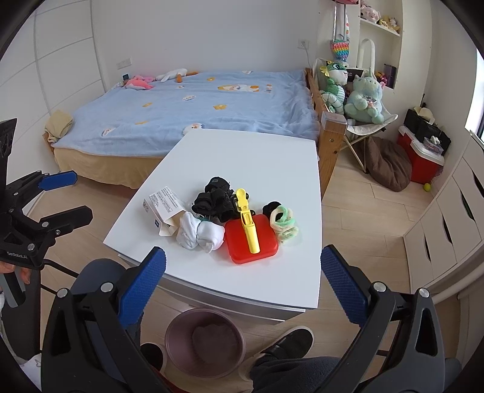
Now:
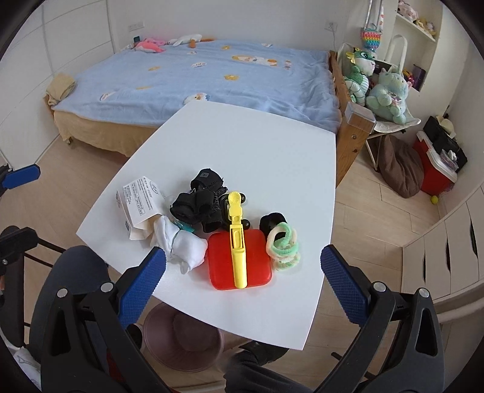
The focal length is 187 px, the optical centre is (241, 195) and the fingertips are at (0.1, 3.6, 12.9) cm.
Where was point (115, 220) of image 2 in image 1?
[143, 224]
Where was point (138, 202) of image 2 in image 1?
[165, 204]
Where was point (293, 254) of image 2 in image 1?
[291, 225]
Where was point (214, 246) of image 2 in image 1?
[230, 229]
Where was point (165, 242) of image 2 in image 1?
[191, 230]
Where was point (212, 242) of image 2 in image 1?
[228, 227]
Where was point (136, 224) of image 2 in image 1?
[166, 220]
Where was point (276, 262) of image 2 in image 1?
[280, 235]
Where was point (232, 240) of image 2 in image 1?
[243, 221]
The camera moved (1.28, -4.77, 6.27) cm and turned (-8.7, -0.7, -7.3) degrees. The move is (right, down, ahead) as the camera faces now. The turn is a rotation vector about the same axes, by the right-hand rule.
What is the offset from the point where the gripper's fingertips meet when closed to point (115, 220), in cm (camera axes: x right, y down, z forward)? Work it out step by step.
Match in image 1: (143, 224)
Lens distortion: too large to triangulate
Depth: about 21.8 cm
Right of the camera: about -17.9 cm
Down from the camera: about 3.5 cm
From the fingertips = (right, down, depth) - fingertips = (-17.9, 3.5, 21.8) - (0.1, 3.6, 12.9) = (-18.0, -0.1, 8.9) cm
Would the fingertips close on that exact spot? no
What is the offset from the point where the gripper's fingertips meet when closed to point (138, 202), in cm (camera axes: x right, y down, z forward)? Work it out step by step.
Match in image 1: (165, 204)
Lens distortion: noticeable, but triangulation still works here
Corrected for the turn = (165, 204) rotated by (8.7, 0.7, 7.3) degrees = (168, 166)
Shift in y = 166 - 202 = -36 px
Pixels from centre = 166 - 195 = -29 px
Depth = (focal length * move down - pixels from centre * move ahead) / shift = (187 * (-4.77) - (-29) * 6.27) / (-36) = (-891.99 - (-181.83)) / (-36) = -710.16 / (-36) = 19.7 cm
Right of the camera: about -12.3 cm
Down from the camera: about 0.8 cm
From the fingertips = (right, down, depth) - fingertips = (-12.3, 0.8, 19.7) - (0.1, 3.6, 12.9) = (-12.4, -2.8, 6.8) cm
Would the fingertips close on that exact spot? no
